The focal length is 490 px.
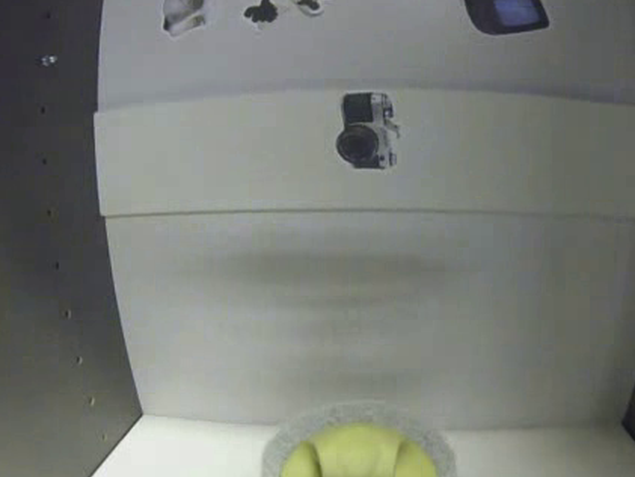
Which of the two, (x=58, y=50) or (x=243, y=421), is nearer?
(x=58, y=50)

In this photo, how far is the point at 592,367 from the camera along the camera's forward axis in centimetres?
26.8

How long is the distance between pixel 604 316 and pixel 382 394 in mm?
149

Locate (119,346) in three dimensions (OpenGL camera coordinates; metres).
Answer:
(-0.129, -0.076, -0.296)

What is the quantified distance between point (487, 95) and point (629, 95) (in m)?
0.086

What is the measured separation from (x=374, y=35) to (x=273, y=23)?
0.183 ft

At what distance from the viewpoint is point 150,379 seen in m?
0.306

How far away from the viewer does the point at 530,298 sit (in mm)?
263

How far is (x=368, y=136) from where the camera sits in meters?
0.254

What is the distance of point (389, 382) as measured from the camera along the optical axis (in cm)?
28.6

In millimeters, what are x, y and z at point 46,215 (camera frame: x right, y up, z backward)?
(-144, 19, -236)

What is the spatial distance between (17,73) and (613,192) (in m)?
0.324

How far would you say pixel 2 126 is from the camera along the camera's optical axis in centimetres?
20.0

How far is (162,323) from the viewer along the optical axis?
0.295 metres

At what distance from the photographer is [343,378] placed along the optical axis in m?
0.288

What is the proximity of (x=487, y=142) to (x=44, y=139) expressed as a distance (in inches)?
9.21

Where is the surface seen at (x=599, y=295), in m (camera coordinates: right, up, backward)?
(0.166, -0.034, -0.257)

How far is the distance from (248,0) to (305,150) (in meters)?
0.109

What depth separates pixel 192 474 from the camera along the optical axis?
24.8 cm
